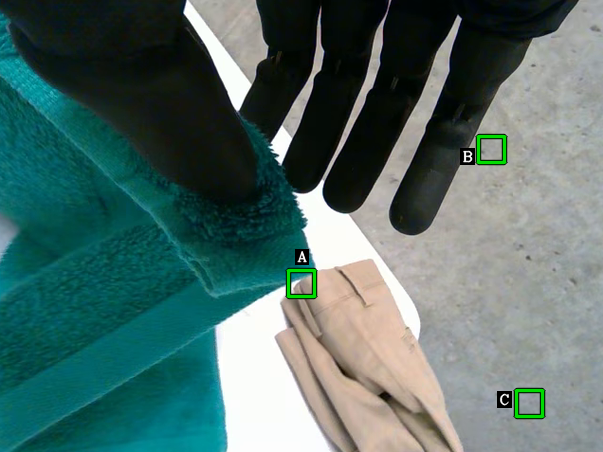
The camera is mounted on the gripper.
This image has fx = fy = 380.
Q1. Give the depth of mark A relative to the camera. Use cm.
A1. 37.3

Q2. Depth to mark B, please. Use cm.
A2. 59.0

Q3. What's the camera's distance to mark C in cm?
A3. 68.7

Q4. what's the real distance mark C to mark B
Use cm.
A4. 47.3

